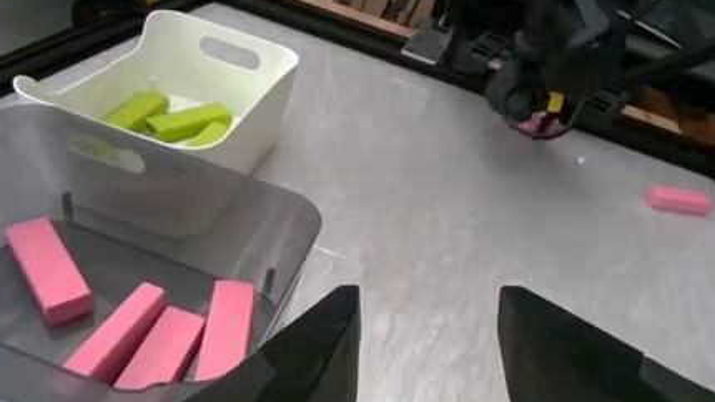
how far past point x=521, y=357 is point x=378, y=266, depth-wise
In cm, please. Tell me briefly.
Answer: 32.0 cm farther.
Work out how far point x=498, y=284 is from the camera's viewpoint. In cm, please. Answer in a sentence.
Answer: I'd say 42.4 cm.
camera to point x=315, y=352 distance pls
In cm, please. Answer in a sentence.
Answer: It's 7.5 cm away.
